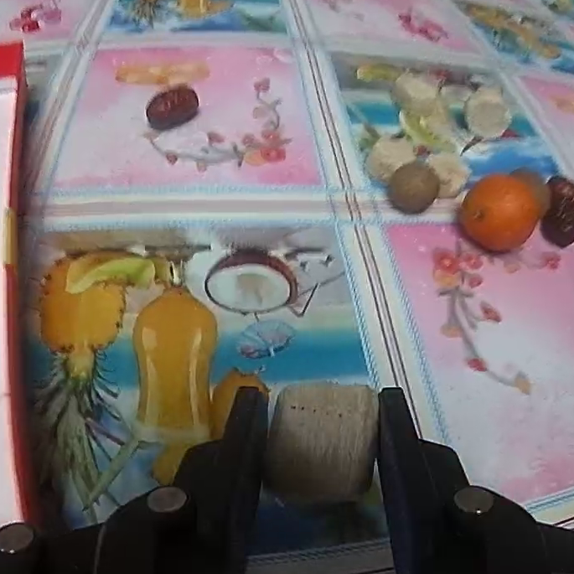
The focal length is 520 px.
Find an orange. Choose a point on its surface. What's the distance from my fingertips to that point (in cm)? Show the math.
Where the fingertips would meet: pixel (319, 402), depth ~ 13.1 cm
Orange: pixel (500, 209), depth ~ 20.4 cm
Forward = object depth - fingertip depth = 20.4 - 13.1 = 7.3 cm
Right of the fingertips ~ 7.5 cm
Down from the fingertips ~ -5.9 cm
Total distance = sqrt(forward**2 + right**2 + down**2) = sqrt(7.3**2 + 7.5**2 + (-5.9)**2) = 12.0 cm
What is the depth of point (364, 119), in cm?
27.1
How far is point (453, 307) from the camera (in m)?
0.199
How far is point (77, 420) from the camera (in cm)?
14.5
